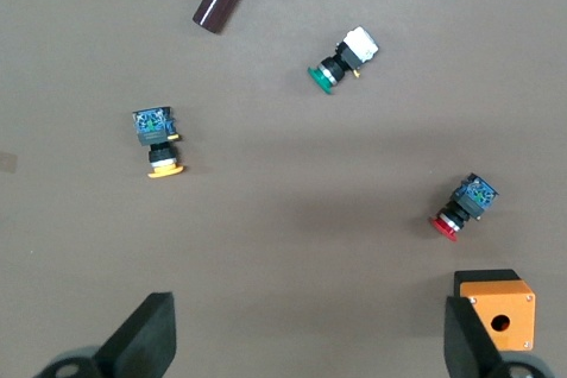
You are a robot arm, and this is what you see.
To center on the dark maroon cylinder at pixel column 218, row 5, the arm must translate left.
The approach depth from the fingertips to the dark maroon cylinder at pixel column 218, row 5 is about 0.354 metres.
